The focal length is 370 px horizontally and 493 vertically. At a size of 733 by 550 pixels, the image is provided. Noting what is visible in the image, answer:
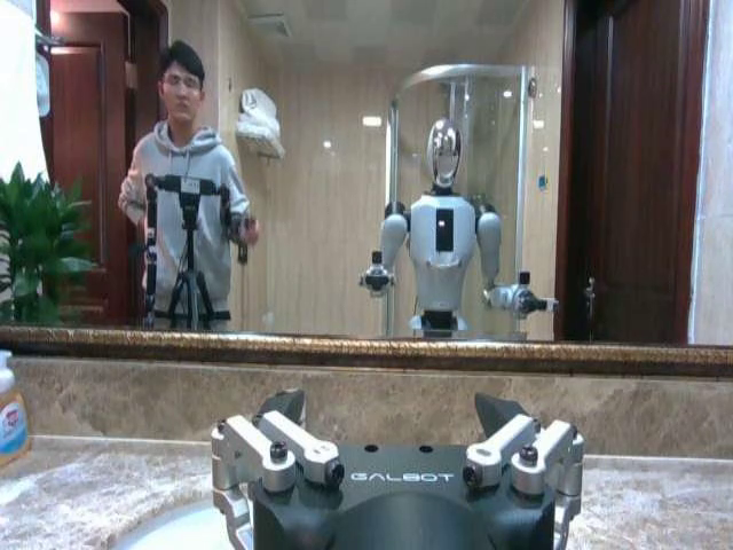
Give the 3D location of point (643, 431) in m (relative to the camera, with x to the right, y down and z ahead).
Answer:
(0.482, 0.201, 0.666)

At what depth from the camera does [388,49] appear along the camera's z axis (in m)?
2.69

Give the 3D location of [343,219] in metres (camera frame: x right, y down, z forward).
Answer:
(-0.228, -0.344, 2.776)

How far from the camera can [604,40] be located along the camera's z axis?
167.9 centimetres

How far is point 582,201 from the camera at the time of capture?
1.75 m

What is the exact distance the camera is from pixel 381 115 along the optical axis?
2810mm

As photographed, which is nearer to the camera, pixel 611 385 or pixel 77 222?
pixel 611 385

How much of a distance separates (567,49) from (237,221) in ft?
5.39

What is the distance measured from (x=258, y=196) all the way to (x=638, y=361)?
239.5 centimetres

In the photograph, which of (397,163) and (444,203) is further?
(397,163)

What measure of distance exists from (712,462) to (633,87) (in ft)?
4.10

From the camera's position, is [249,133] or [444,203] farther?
[249,133]

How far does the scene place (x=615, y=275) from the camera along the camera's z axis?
5.088 ft

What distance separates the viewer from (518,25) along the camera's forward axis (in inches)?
95.41

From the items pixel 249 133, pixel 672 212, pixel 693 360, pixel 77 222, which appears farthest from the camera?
pixel 249 133

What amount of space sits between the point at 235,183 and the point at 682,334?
152.7cm

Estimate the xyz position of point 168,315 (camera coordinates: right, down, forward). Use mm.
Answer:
(-753, 95, 1364)

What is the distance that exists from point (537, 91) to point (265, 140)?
5.350ft

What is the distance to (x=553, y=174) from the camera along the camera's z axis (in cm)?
187.0

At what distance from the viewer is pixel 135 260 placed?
173.1cm

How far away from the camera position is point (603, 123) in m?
1.67

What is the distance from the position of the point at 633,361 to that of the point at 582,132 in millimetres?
1383

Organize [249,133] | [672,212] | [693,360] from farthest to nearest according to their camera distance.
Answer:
[249,133] > [672,212] > [693,360]
